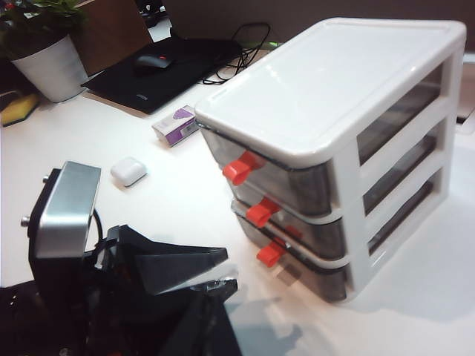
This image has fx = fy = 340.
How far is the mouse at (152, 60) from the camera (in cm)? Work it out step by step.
Physical span ≈ 8.9 cm
Edge pixels: (135, 60), (171, 62)
Span in the image = √((171 - 135)² + (62 - 60)²) = 36 px
Depth = focal length · physical span / span in the image = 340 · 8.9 / 36 = 84.1 cm
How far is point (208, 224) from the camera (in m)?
0.398
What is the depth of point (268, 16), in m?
0.666
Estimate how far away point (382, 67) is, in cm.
23.0
